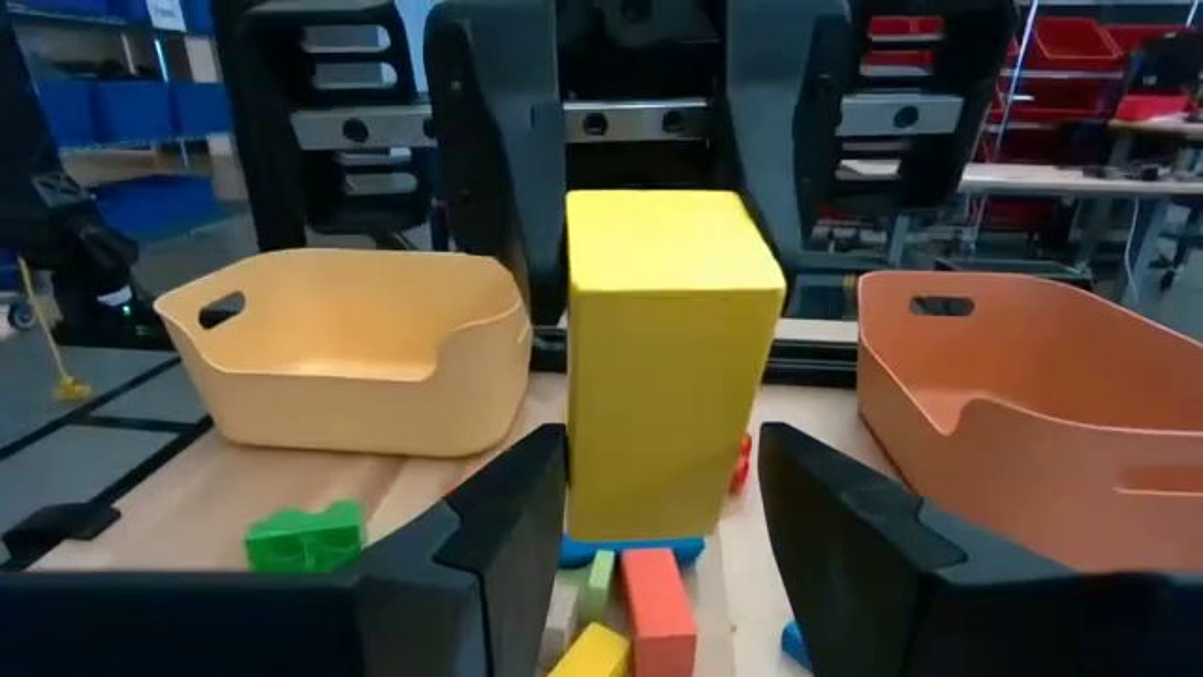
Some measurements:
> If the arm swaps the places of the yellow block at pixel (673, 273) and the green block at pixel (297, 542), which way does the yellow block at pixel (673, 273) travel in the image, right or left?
left
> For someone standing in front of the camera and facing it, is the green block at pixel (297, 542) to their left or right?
right
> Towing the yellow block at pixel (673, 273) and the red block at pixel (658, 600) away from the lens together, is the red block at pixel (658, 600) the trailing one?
no
